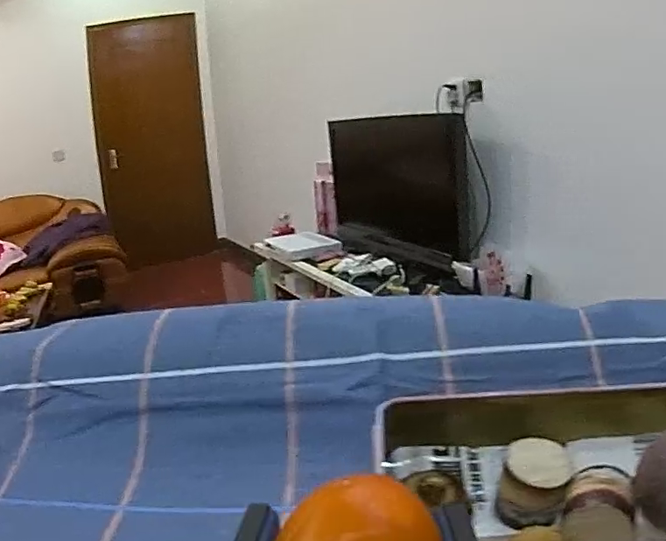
> Along the viewing direction, how far away is pixel column 217, row 97?
411 cm
> Camera-wise, pixel column 397, row 248 or pixel column 562, row 81, which is closer?
pixel column 562, row 81
> Estimate depth: pixel column 571, row 236.
133 cm
